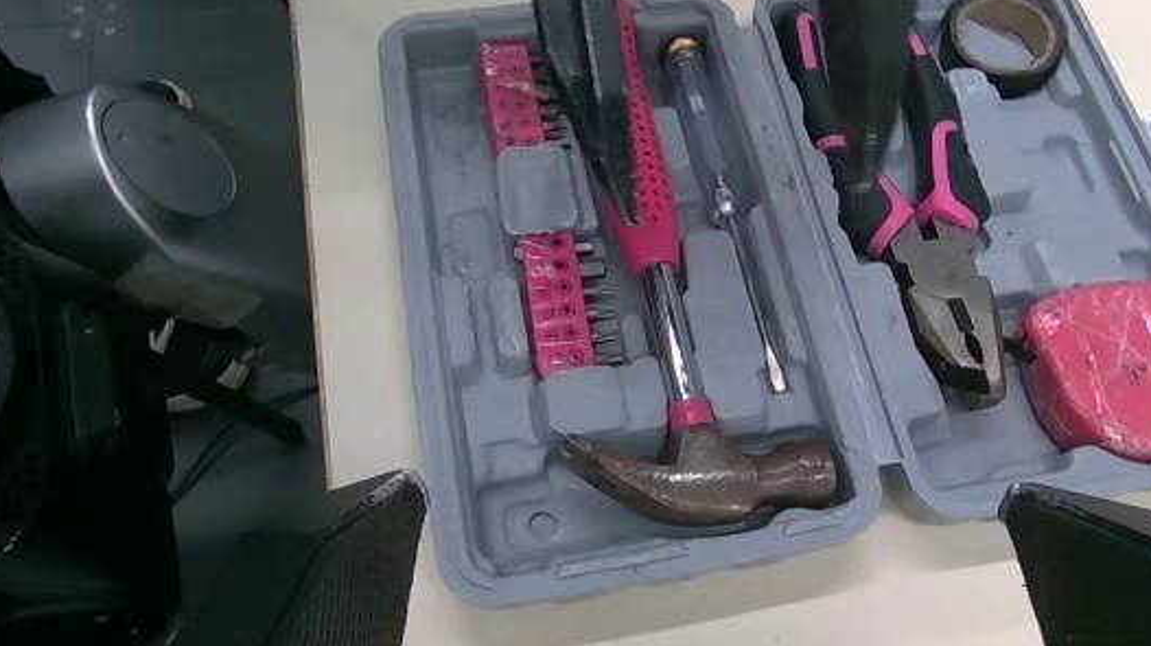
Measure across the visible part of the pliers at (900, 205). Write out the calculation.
True span ≈ 4.8 cm
Endpoints: (843, 225), (978, 180)
Apparent span = √((978 − 843)² + (225 − 180)²) = 142 px
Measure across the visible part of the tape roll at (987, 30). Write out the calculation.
True span ≈ 4.4 cm
Endpoints: (948, 11), (1058, 66)
Apparent span = √((1058 − 948)² + (66 − 11)²) = 123 px
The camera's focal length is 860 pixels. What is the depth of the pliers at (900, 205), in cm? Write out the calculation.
Depth = focal length × true span ÷ apparent span = 860 × 4.8 ÷ 142 = 29.1 cm
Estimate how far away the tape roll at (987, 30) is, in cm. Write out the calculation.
Depth = focal length × true span ÷ apparent span = 860 × 4.4 ÷ 123 = 30.8 cm
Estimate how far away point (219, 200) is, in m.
0.367
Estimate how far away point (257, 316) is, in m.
0.395
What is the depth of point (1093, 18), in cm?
33.4
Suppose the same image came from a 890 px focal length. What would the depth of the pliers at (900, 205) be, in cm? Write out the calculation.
Depth = focal length × true span ÷ apparent span = 890 × 4.8 ÷ 142 = 30.1 cm
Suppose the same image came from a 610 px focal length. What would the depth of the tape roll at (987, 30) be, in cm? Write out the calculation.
Depth = focal length × true span ÷ apparent span = 610 × 4.4 ÷ 123 = 21.8 cm
